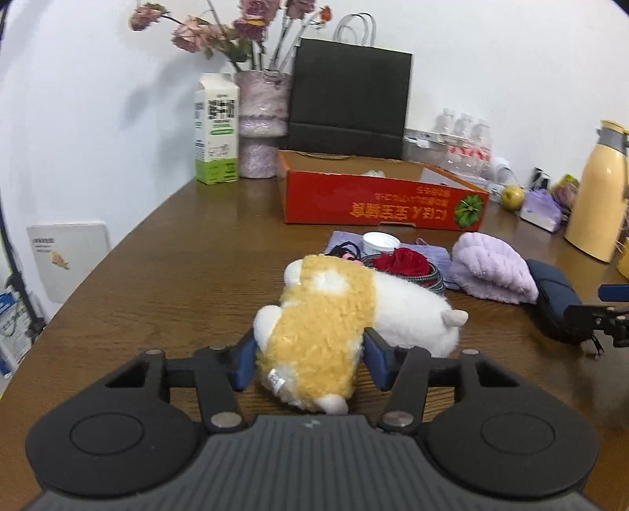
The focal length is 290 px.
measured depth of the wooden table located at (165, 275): 0.258 m.
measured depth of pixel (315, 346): 0.126 m.
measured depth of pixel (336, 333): 0.133 m.
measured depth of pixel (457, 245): 0.270 m.
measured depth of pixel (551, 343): 0.199 m.
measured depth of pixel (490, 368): 0.080 m.
